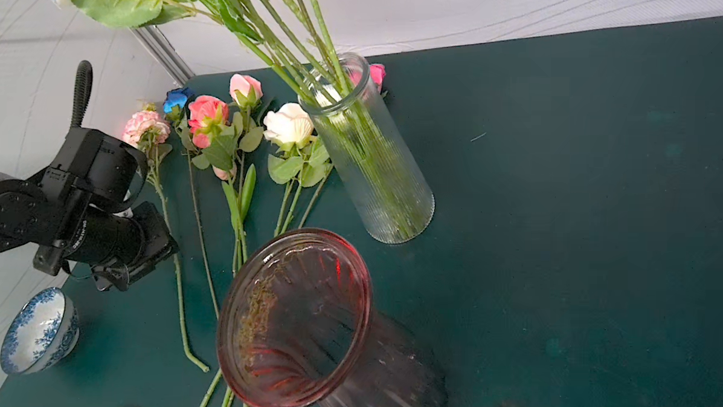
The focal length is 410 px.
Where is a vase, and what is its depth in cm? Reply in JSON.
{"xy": [373, 160], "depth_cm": 40.9}
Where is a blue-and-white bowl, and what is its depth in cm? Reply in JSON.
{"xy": [39, 341], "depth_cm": 62.2}
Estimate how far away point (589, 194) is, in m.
0.414
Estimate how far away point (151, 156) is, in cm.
77.5
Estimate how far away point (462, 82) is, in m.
0.572
